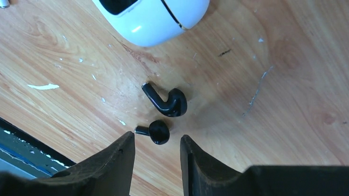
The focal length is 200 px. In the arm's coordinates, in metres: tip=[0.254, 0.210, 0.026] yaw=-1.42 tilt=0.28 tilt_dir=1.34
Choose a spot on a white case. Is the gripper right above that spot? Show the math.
White case: pixel (151, 16)
Going straight down, the gripper lands at: (159, 130)
Error right in the picture ≈ 0.005 m (measured parallel to the ground, though from here the point appears left of the landing spot)
Error up in the picture ≈ 0.089 m
Picture right, in the arm's axes = (cos(yaw), sin(yaw)) = (cos(-1.42), sin(-1.42)) = (0.150, -0.989)
Picture up, in the arm's axes = (-sin(yaw), cos(yaw)) = (0.989, 0.150)
Move = error right × picture right + error up × picture up = 0.005 × (0.150, -0.989) + 0.089 × (0.989, 0.150) = (0.089, 0.008) m
New position = tip + move = (0.254, 0.210) + (0.089, 0.008) = (0.343, 0.218) m
Distance to move = √(0.089² + 0.008²) = 0.089 m
Lined up (within 0.02 m)? 0.089 ≥ 0.02, so no
